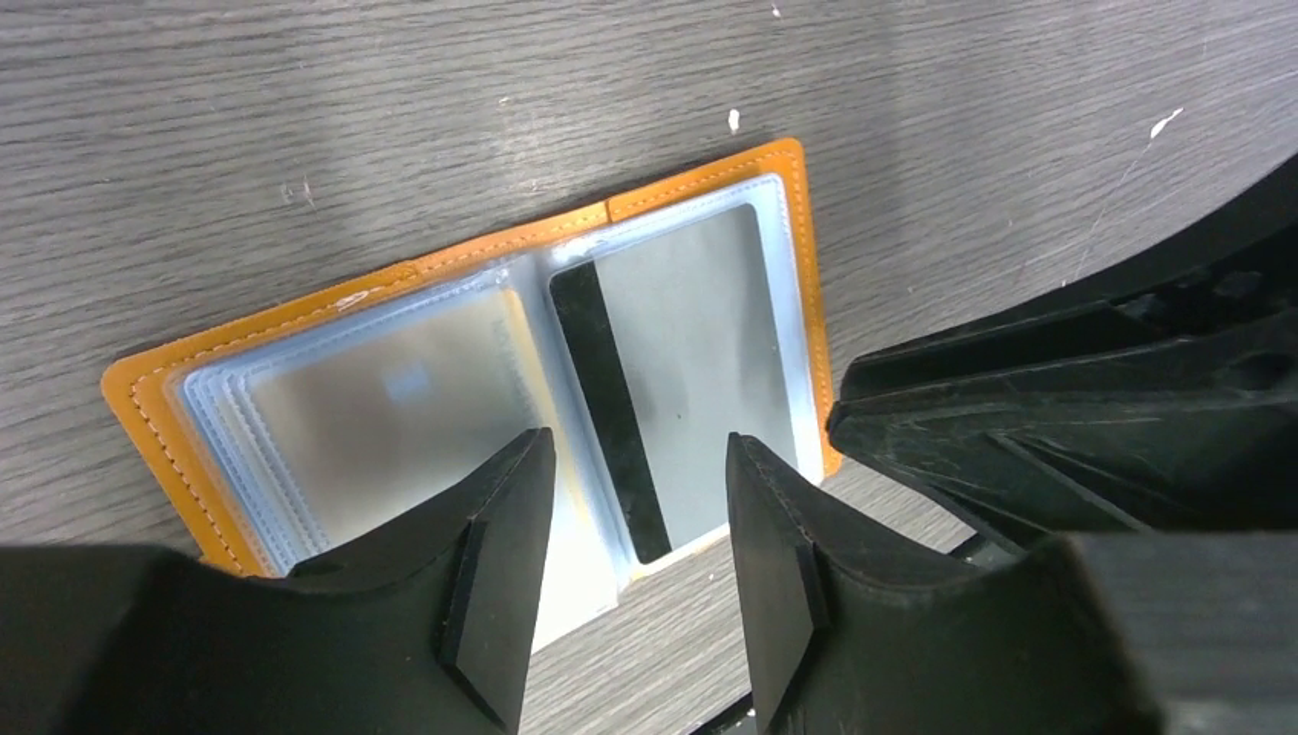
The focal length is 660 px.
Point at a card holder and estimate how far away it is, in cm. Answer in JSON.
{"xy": [614, 325], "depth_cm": 16.3}
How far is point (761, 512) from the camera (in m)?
0.104
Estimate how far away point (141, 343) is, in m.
0.118
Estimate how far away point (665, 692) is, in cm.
21.2
